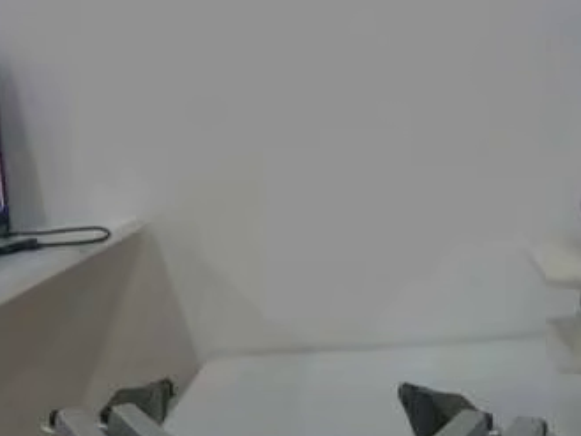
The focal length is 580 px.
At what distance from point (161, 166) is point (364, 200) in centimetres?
27.0

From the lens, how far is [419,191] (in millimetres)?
720

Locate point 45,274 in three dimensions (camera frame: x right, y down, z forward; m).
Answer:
(-0.237, 0.055, 0.549)

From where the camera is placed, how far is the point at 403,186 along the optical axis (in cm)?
72.2

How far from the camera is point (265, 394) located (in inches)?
26.21

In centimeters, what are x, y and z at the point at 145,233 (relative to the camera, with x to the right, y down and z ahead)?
(-19.9, 2.2, 78.8)

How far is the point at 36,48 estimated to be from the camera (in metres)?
0.773

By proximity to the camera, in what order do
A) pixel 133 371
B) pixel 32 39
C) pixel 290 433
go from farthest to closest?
pixel 133 371, pixel 32 39, pixel 290 433

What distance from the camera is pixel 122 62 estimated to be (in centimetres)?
75.7

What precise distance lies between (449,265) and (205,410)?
343mm

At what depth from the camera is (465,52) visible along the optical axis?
0.689 metres

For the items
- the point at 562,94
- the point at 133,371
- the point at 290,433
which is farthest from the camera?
the point at 133,371

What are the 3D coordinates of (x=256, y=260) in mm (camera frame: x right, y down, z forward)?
(-45, 57, 768)

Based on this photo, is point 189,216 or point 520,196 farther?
point 189,216

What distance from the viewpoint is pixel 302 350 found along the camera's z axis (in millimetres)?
769

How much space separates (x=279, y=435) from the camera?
57.9 centimetres

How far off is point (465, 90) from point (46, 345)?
67.6 cm

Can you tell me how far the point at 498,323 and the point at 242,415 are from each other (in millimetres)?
338

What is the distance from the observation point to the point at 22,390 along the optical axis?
861mm

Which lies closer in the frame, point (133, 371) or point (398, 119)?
point (398, 119)

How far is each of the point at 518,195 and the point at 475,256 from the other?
0.289 ft

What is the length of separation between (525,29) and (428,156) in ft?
0.571

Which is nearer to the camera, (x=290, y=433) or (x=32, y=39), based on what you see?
(x=290, y=433)
